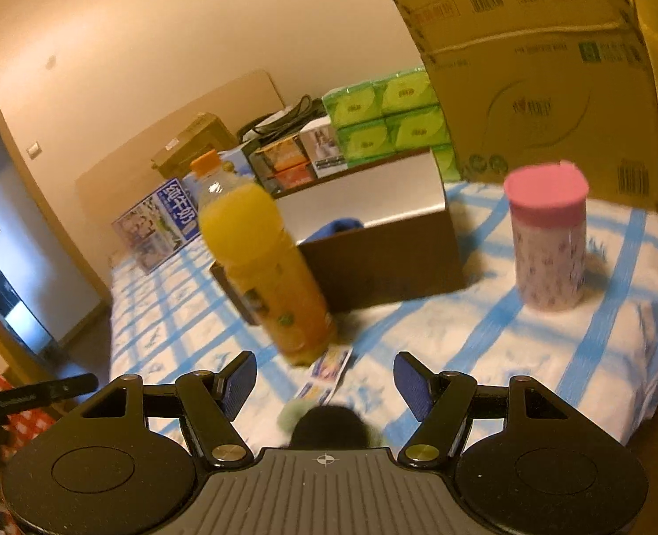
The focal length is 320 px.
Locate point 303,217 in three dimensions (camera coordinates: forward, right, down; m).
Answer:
(0.655, -0.051, -0.100)

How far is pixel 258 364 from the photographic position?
437mm

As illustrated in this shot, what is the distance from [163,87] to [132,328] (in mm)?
1507

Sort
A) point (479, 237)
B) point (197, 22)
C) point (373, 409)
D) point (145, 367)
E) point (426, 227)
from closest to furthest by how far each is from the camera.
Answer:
1. point (373, 409)
2. point (426, 227)
3. point (479, 237)
4. point (145, 367)
5. point (197, 22)

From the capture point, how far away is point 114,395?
0.072 metres

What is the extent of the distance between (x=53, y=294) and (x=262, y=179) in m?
2.620

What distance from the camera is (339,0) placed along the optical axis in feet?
3.489

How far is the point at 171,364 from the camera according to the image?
1.708ft

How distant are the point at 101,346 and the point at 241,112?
1987mm

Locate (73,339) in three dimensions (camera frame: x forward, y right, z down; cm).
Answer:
(239.3, -243.5, 66.0)

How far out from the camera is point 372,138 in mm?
682

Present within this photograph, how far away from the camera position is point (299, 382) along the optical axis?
0.383m

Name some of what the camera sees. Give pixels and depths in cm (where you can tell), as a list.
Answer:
- orange juice bottle [260, 261]: 32.9 cm
- brown box [388, 261]: 38.4 cm
- blue cloth [337, 228]
- pink-lidded cup [548, 239]: 25.5 cm

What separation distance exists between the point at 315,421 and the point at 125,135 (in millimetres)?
1876

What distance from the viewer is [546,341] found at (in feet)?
0.899

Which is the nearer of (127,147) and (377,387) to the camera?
(377,387)

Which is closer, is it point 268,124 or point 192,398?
point 192,398

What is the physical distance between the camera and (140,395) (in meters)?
0.072
